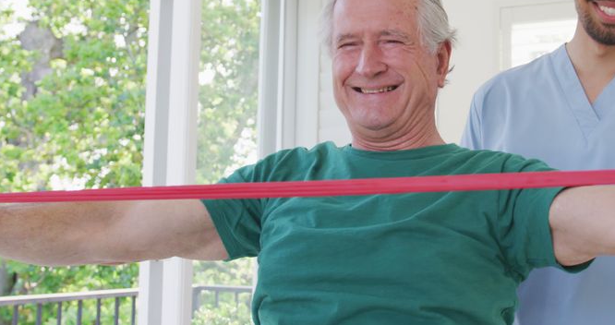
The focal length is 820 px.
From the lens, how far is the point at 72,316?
8.65m

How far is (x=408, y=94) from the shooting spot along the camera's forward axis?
1.32m

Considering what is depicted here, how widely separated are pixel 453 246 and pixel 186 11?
196 cm

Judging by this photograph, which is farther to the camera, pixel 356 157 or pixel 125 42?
pixel 125 42

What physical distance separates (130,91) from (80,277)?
200cm

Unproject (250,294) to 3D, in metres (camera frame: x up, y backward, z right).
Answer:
(-0.54, -3.41, -0.23)

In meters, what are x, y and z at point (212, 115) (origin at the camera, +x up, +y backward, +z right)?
(0.18, -3.11, -0.35)

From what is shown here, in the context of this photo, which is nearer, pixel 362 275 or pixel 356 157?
pixel 362 275

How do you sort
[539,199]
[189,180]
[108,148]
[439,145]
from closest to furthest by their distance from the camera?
[539,199] → [439,145] → [189,180] → [108,148]

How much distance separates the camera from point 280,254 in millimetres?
1200

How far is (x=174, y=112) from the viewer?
2.87 metres

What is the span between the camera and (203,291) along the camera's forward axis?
10.3 feet

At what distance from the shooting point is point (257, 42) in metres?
3.49

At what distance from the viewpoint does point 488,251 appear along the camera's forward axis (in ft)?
3.71

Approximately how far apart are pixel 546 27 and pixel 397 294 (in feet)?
11.4

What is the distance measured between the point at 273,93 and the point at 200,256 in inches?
88.3

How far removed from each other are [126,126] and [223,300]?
18.7ft

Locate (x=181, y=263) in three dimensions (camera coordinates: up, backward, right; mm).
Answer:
(-340, -2829, -422)

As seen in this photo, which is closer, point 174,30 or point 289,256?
point 289,256

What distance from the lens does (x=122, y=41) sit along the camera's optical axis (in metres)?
8.65

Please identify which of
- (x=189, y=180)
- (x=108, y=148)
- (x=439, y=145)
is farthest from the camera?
(x=108, y=148)

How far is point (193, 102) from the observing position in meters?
2.87

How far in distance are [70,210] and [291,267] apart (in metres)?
0.40
